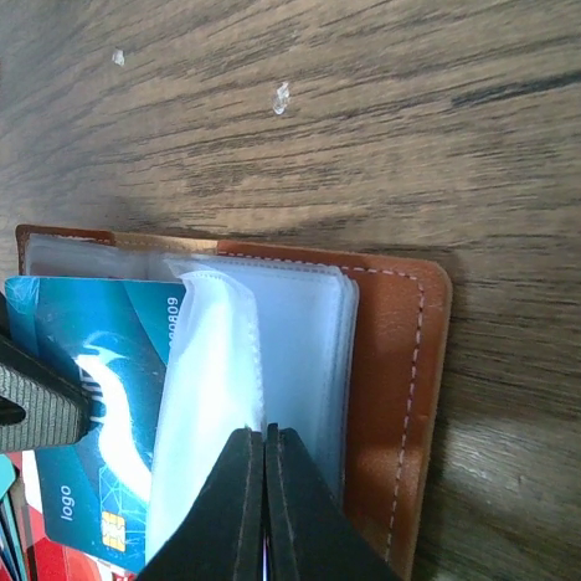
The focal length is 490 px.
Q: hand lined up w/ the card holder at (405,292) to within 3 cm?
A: No
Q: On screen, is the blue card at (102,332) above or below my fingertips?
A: Above
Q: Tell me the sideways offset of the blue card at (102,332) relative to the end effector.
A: 4.2 cm to the left
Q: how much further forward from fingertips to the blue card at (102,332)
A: 3.6 cm
